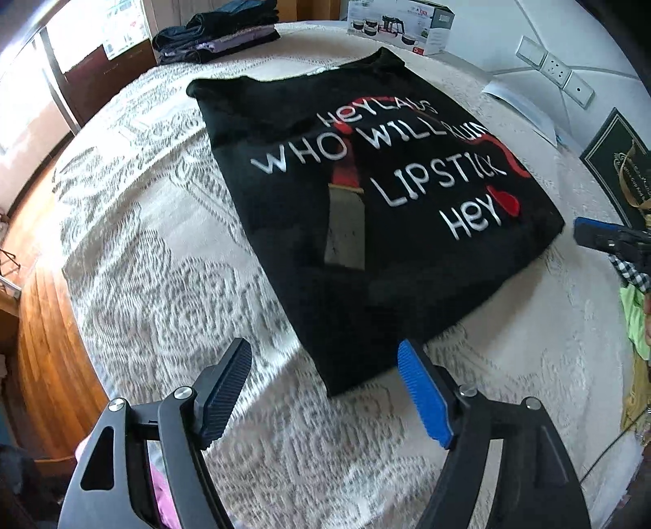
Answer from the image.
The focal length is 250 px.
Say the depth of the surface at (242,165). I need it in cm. The distance between the lens and the surface at (242,165) is 16.6cm.
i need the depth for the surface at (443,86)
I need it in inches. Seen from the camera, the surface at (443,86) lies at a depth of 10.8in.
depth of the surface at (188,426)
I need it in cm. The estimated depth of the surface at (188,426) from the camera is 5.5cm.
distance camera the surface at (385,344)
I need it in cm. From the viewpoint of this photo, the surface at (385,344) is 12.9cm away.
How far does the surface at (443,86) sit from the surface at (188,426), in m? The distance separating the surface at (188,426) and the surface at (443,86) is roughly 0.464m.
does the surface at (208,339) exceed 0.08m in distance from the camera Yes.
